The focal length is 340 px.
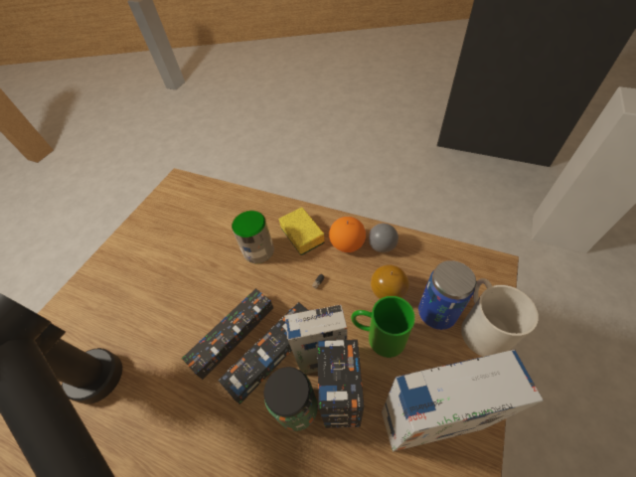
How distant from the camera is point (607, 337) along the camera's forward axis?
55.45 inches

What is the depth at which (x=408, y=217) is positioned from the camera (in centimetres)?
186.7

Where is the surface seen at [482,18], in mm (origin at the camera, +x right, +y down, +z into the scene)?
(770, -1031, 1587)

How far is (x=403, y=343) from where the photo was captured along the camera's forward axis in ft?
1.956

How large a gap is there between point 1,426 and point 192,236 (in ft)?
1.618

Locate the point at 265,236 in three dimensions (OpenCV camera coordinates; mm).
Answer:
(-113, -5, 733)

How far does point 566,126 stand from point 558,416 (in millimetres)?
1440

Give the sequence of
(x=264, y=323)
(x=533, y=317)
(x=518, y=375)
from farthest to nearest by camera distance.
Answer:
(x=264, y=323) > (x=533, y=317) > (x=518, y=375)

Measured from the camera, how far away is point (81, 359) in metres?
0.580

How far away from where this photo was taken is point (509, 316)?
2.078 feet

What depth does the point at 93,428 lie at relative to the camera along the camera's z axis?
1.971 ft

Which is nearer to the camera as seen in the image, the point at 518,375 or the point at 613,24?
the point at 518,375

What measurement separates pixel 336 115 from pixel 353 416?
2307 millimetres

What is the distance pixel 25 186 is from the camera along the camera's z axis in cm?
225.5

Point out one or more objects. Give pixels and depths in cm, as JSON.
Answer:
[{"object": "ball", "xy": [383, 238], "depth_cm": 73.3}, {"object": "box", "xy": [228, 334], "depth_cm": 65.0}, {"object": "mug", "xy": [391, 321], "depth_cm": 66.9}]

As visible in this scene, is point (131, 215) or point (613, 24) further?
point (613, 24)

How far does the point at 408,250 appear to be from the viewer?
30.68 inches

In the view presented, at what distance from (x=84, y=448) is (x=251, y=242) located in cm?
42.4
